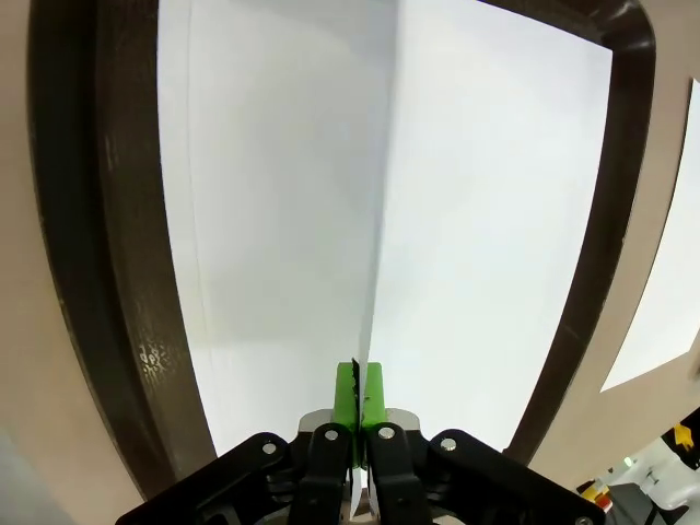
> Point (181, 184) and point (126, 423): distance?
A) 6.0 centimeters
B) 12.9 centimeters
B)
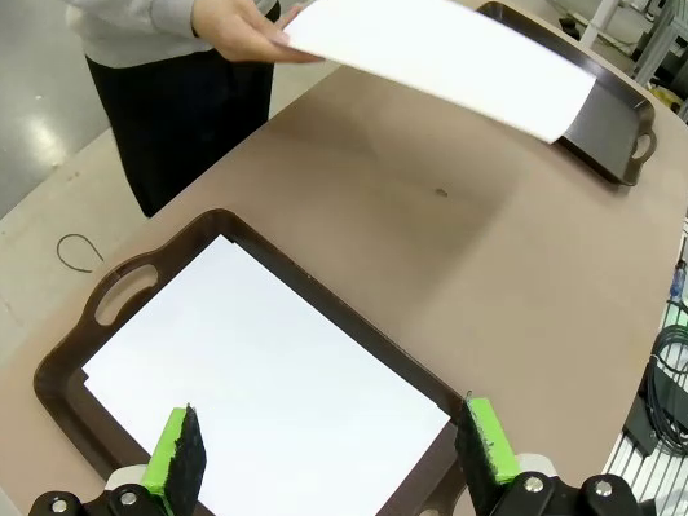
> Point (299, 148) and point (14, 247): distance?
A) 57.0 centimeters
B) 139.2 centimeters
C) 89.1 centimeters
B)
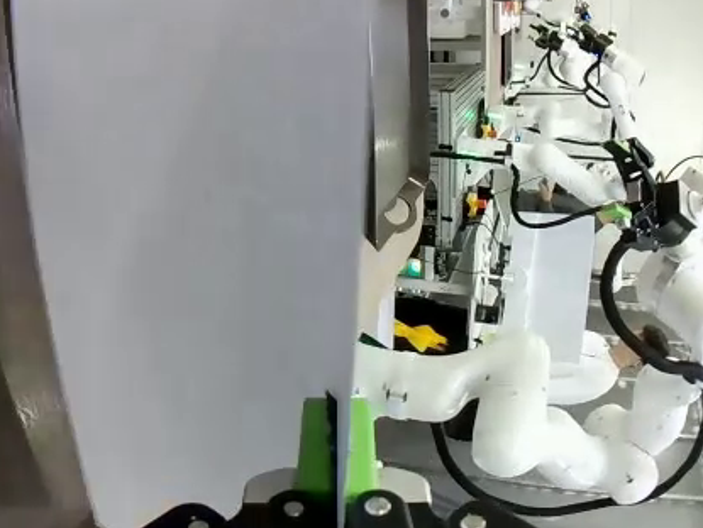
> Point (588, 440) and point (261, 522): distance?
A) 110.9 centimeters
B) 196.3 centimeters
A)
